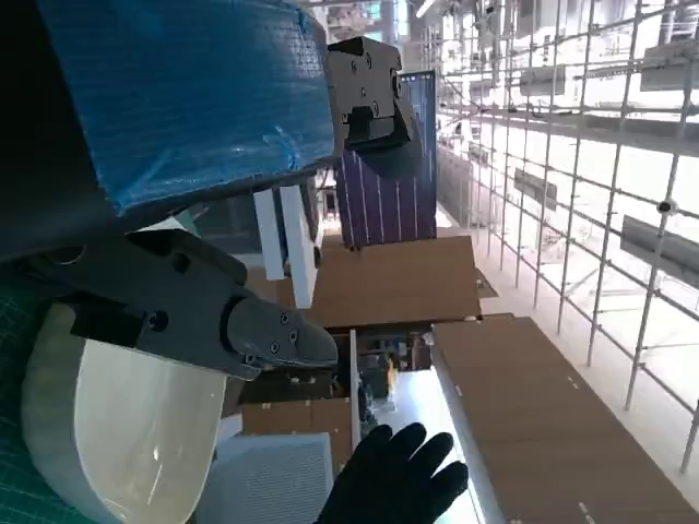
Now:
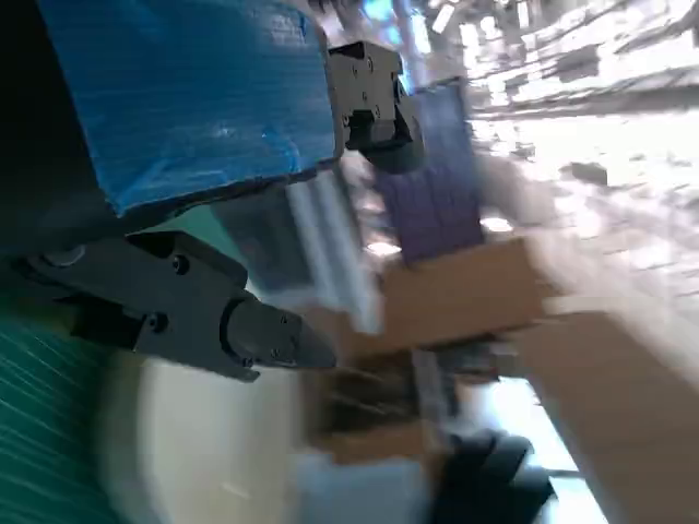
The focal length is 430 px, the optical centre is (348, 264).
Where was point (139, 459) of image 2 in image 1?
[71, 421]
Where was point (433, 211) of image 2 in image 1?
[388, 200]
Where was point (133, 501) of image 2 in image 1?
[60, 462]
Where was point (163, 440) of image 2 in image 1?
[94, 402]
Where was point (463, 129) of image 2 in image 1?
[432, 123]
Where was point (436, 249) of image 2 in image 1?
[385, 238]
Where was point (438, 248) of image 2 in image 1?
[388, 237]
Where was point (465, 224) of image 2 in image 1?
[417, 218]
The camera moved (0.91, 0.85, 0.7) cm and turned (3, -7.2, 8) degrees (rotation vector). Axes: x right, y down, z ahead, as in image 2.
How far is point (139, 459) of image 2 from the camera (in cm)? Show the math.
Same point in image 1: (71, 421)
Lens distortion: small
With the camera's turn undone = (71, 421) rotated by (-3, 7.2, -8) degrees = (161, 468)
Disparity in x = 161 - 139 = 22 px
Pixels from centre = 161 - 348 = -187 px
Depth = (focal length · move right - pixels from centre · move ahead) / disparity = (430 · 0.91 - (-187) · 0.7) / 22 = (391.3 - (-130.9)) / 22 = 522.2 / 22 = 23.7 cm
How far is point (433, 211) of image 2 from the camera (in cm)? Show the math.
Same point in image 1: (388, 200)
Lens distortion: small
With the camera's turn undone = (388, 200) rotated by (-3, 7.2, -8) degrees = (435, 213)
Disparity in x = 435 - 433 = 2 px, too small to triangulate
Depth ≈ 158.7 cm
